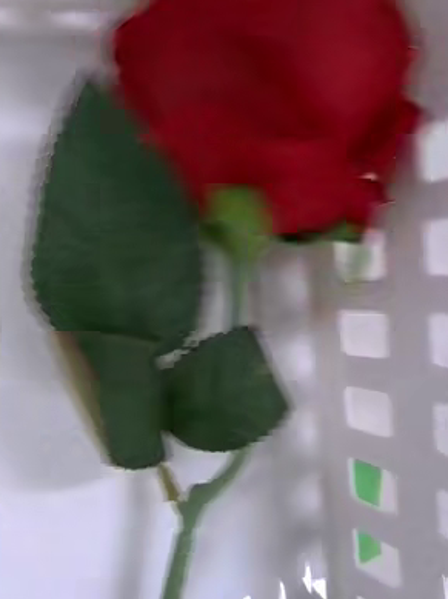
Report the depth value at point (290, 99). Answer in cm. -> 13.6
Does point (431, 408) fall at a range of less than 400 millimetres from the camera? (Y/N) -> Y
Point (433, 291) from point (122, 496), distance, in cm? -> 11.1
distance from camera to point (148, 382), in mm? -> 155
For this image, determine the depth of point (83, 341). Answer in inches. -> 5.9
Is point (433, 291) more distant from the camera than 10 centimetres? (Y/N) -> Y
